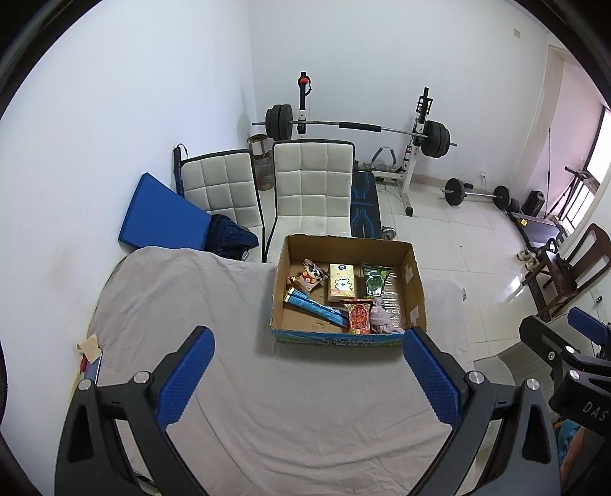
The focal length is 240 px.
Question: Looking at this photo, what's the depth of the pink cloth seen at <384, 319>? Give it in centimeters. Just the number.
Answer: 54.3

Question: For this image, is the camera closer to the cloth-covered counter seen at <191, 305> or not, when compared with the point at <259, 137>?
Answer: yep

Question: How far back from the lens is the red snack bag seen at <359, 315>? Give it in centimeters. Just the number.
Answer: 55.2

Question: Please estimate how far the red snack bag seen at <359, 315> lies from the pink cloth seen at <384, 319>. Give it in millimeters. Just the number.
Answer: 64

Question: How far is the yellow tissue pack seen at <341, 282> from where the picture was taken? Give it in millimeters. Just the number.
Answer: 618

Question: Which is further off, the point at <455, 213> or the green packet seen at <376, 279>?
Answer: point at <455, 213>

